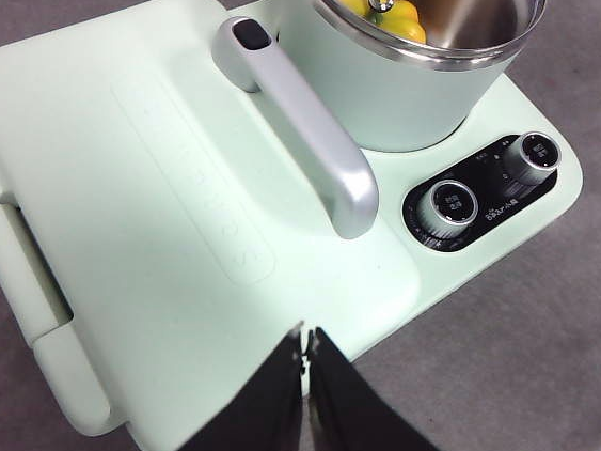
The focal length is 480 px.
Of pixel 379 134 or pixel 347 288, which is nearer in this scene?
pixel 347 288

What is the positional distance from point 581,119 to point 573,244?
13.8 centimetres

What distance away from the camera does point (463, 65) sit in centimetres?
26.5

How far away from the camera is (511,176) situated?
0.340 m

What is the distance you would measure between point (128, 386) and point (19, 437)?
0.373ft

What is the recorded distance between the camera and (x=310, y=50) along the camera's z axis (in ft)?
0.956

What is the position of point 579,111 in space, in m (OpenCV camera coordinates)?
(0.267, -0.109, 0.464)

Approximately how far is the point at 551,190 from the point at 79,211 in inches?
12.02

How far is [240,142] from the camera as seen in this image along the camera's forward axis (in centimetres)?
27.2

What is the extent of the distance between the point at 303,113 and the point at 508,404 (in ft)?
0.804

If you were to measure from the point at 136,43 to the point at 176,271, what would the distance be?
15.0 cm

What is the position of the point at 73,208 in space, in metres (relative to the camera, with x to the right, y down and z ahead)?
(-0.115, -0.008, 0.248)

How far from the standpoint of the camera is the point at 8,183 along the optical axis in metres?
0.257

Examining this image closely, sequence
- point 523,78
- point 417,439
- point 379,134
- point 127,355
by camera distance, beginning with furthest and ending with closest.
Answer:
point 523,78, point 379,134, point 127,355, point 417,439

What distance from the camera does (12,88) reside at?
0.893 ft

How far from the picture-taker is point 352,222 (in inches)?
9.74

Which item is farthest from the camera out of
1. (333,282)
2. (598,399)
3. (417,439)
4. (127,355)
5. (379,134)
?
(598,399)

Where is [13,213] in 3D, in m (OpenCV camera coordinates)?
(-0.152, -0.007, 0.261)

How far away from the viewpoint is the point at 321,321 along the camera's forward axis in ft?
0.791

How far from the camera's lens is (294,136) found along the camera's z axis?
0.263 m

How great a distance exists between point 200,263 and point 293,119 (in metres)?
0.087

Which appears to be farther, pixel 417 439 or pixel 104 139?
pixel 104 139

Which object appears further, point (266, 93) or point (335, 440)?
point (266, 93)
